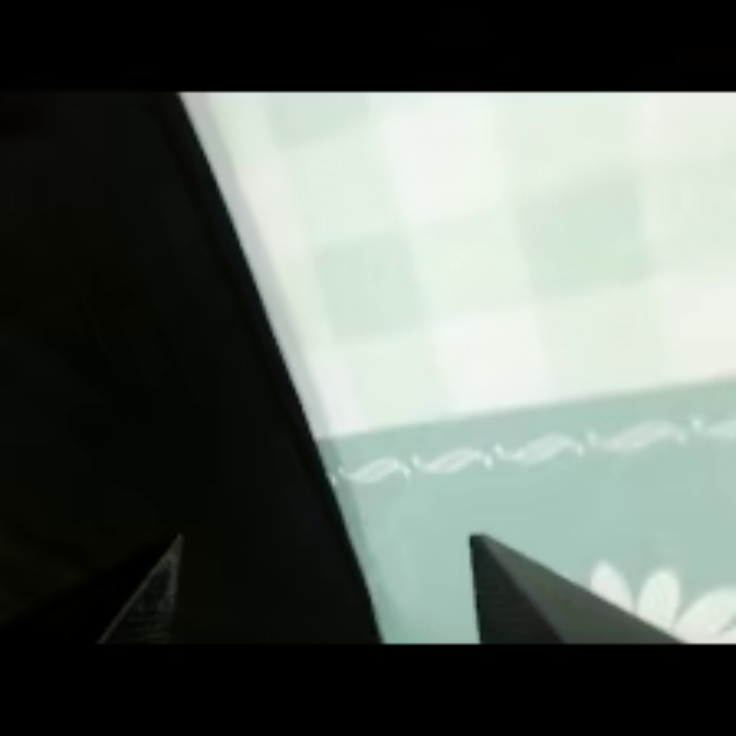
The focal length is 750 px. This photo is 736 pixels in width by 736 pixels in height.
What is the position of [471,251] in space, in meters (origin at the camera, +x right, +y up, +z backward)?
(0.057, 0.059, -0.281)

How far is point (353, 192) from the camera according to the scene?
28.8 centimetres

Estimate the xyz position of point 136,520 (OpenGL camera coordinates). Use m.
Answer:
(-0.087, -0.053, -0.360)

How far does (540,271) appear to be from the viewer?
274 mm

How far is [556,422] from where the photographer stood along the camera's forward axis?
0.30 meters

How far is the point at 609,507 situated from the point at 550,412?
1.86 inches

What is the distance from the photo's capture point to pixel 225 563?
36.8cm

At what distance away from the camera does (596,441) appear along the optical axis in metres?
0.29

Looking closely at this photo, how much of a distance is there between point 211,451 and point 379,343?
9.2 centimetres

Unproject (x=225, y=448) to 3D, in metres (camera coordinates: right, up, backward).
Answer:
(-0.043, -0.018, -0.339)

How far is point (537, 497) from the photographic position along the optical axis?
0.32m

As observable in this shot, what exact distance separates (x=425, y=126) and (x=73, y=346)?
6.84 inches

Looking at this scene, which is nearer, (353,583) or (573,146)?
(573,146)

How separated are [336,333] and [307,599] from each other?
13.7 centimetres

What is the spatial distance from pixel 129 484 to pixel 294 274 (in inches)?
4.97

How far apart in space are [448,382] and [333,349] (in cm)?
5.1

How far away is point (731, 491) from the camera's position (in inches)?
11.13

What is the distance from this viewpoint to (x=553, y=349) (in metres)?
0.28

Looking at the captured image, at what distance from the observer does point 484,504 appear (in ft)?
1.07
